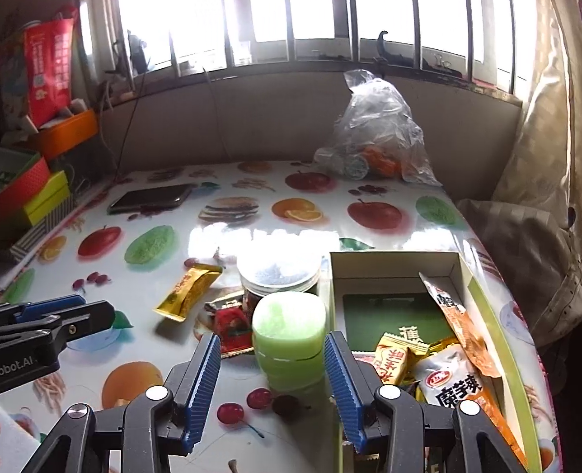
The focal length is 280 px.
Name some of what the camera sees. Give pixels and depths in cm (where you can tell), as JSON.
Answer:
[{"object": "red packet", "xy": [233, 321], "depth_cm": 23.2}, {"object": "curtain", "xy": [556, 185]}, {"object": "open box", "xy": [396, 260], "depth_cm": 26.8}, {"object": "gold candy packet", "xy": [188, 291], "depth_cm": 25.4}, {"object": "green jar", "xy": [289, 339], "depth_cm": 15.8}]

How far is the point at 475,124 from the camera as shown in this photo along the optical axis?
1.721 feet

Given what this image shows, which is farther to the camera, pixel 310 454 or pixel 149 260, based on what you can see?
pixel 149 260

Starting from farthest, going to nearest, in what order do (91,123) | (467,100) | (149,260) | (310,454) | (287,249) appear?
(91,123), (467,100), (149,260), (287,249), (310,454)

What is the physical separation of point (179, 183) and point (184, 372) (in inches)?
20.33

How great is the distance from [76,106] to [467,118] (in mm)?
965

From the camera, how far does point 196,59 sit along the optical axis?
55.0 centimetres

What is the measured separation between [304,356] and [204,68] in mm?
650

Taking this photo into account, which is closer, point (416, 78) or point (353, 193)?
point (353, 193)

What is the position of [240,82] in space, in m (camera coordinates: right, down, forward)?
(-0.106, -0.350, 0.552)

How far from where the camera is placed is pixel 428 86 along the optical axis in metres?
0.506

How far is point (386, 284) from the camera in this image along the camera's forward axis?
0.273 m

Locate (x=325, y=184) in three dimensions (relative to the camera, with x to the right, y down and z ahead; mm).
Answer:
(61, -93, 489)

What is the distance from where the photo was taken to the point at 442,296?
0.229m

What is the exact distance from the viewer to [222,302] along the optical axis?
0.251 meters

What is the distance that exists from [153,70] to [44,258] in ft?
1.701

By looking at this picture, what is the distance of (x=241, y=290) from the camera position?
0.280m

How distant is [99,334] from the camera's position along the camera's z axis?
228 millimetres
